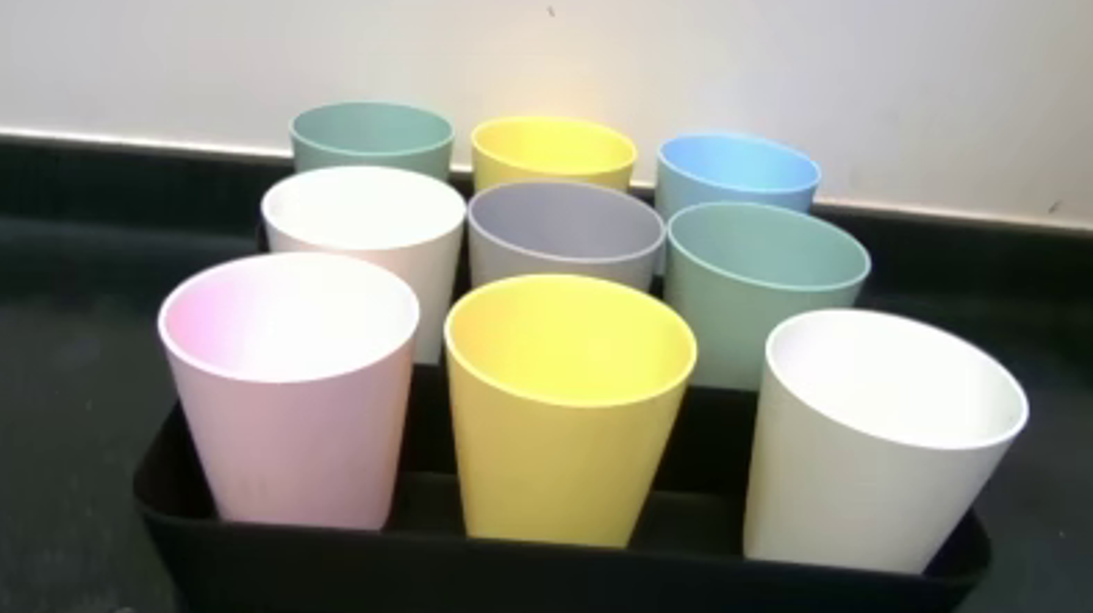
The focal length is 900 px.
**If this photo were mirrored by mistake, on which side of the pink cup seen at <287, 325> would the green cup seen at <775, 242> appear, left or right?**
left

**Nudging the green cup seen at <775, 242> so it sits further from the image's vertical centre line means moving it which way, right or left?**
right

